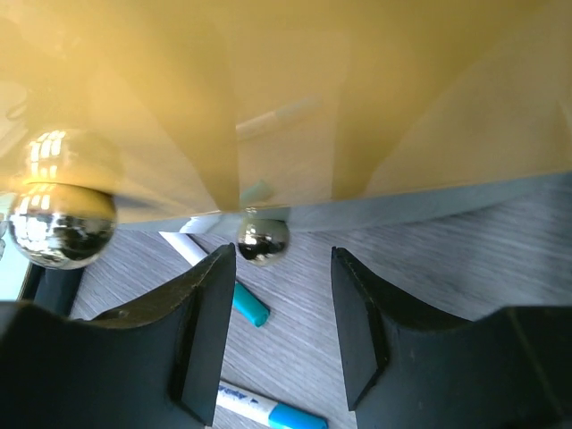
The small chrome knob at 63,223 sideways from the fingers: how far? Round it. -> Should be 0.06 m left.
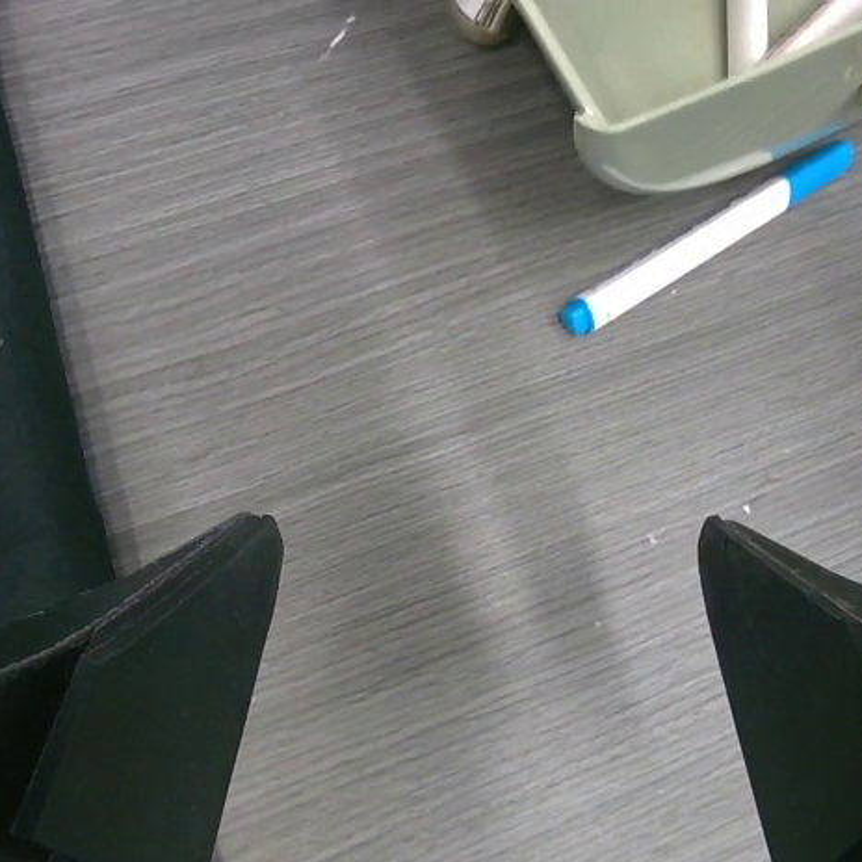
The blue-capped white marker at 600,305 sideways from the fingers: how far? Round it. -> Should be 0.04 m right.
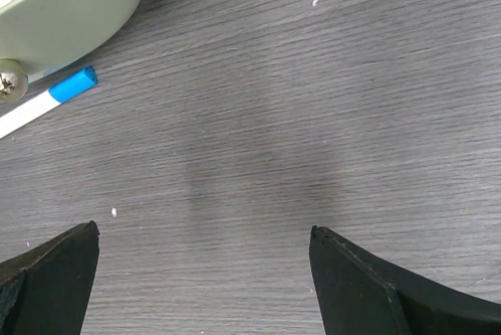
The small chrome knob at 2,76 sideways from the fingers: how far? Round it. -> Should be 0.10 m left.
